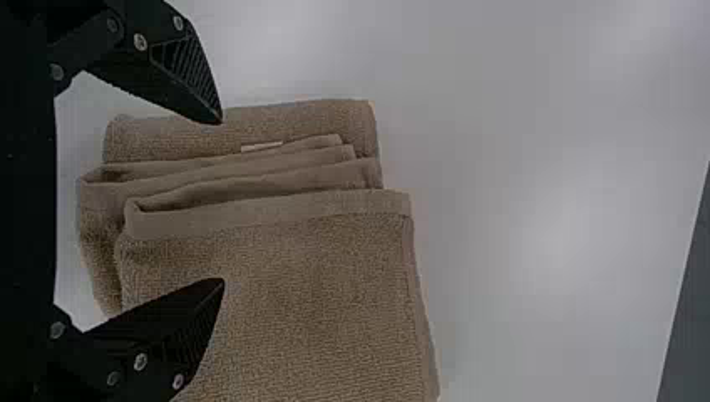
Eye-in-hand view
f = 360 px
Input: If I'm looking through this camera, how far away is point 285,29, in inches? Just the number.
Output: 12.1
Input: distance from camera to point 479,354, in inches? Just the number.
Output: 10.4
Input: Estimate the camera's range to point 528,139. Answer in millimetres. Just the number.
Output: 330
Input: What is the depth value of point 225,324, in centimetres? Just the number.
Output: 20.9
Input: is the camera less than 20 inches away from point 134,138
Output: yes
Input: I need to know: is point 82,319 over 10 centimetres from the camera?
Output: yes
